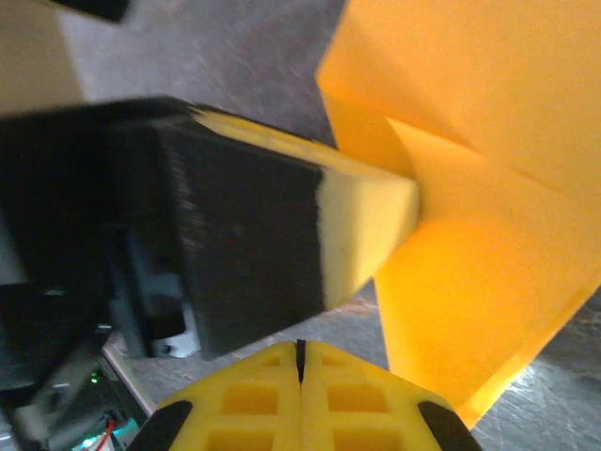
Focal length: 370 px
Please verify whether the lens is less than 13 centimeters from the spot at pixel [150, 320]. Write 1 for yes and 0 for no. 1
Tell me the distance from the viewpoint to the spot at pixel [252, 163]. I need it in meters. I'd estimate 0.075 meters.
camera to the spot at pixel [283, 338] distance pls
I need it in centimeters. 16.6 centimeters.
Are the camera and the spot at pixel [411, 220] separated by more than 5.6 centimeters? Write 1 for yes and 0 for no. 1
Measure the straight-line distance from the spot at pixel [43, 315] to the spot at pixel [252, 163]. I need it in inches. Somewhere around 1.9 inches.
